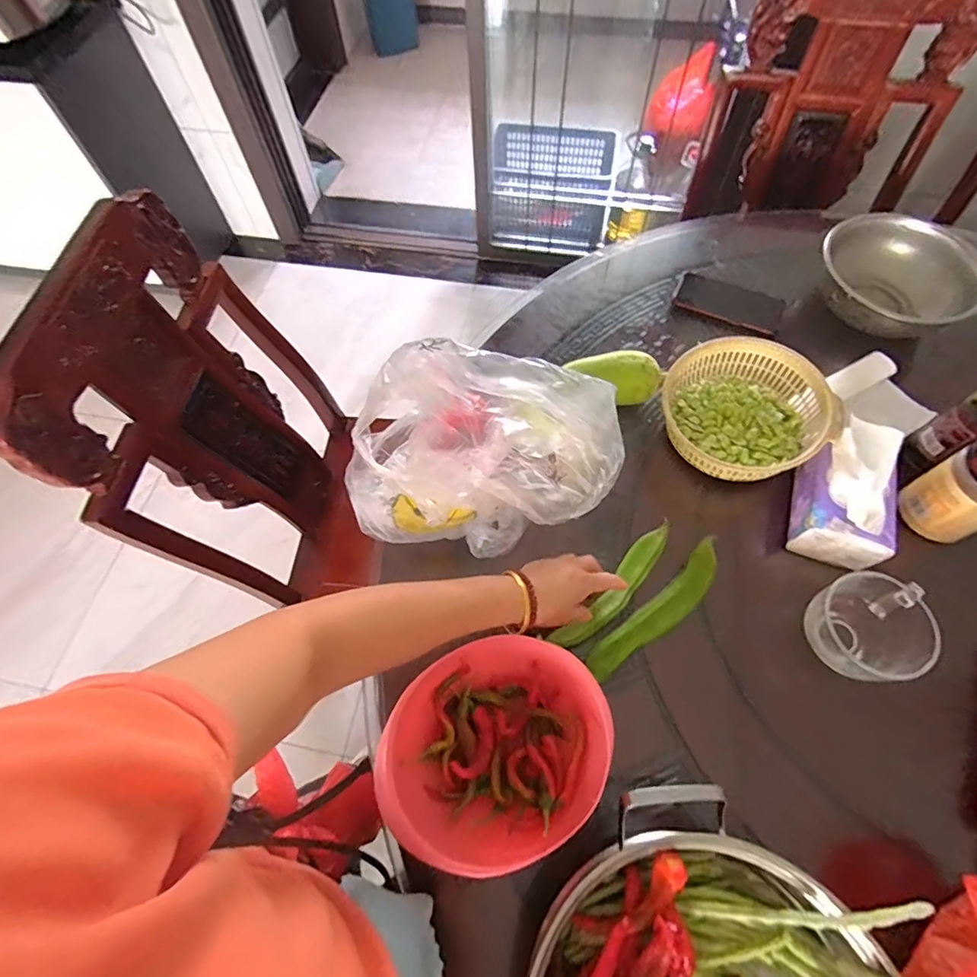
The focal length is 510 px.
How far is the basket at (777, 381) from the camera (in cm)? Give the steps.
Opposite edges: (662, 413), (843, 413)
Real span ≈ 23.7 cm
Apparent span = 843 - 662 = 181 px
Distance from the camera = focal length · real span / apparent span = 510 · 23.7 / 181 = 66.8 cm
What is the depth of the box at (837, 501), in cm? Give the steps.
Opposite edges: (851, 415), (851, 570)
Real span ≈ 17.7 cm
Apparent span = 570 - 415 = 155 px
Distance from the camera = focal length · real span / apparent span = 510 · 17.7 / 155 = 58.2 cm
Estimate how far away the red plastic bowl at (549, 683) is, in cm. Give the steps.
Opposite edges: (496, 634), (496, 877)
Real span ≈ 22.7 cm
Apparent span = 877 - 634 = 243 px
Distance from the camera = focal length · real span / apparent span = 510 · 22.7 / 243 = 47.6 cm
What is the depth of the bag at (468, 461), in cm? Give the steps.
Opposite edges: (352, 443), (624, 443)
Real span ≈ 29.4 cm
Apparent span = 624 - 352 = 272 px
Distance from the camera = focal length · real span / apparent span = 510 · 29.4 / 272 = 55.1 cm
